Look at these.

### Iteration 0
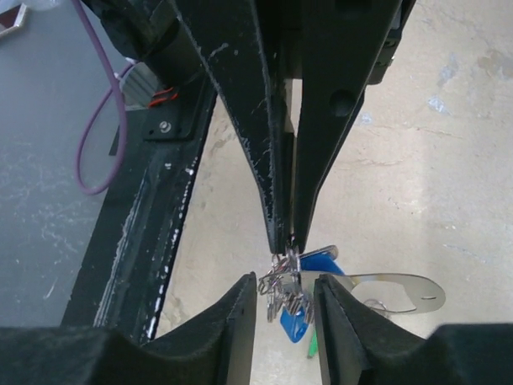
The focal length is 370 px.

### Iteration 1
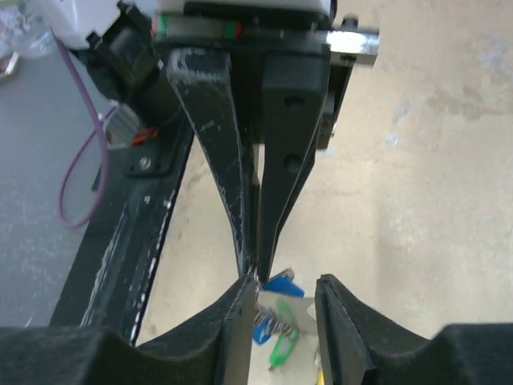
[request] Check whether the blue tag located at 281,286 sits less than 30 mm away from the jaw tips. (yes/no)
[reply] No

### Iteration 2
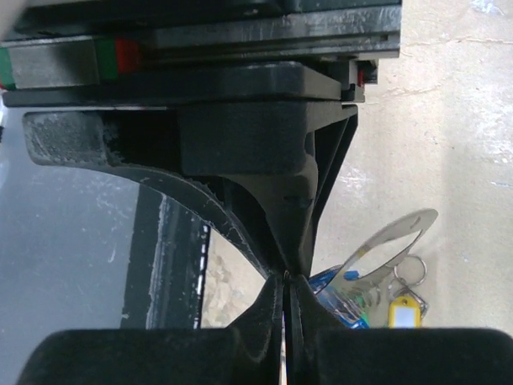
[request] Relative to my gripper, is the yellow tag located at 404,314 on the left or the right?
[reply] Right
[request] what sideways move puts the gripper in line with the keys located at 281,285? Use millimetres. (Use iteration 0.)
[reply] 3 mm left
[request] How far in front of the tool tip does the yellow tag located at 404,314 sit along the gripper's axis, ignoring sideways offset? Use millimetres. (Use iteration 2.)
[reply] About 43 mm
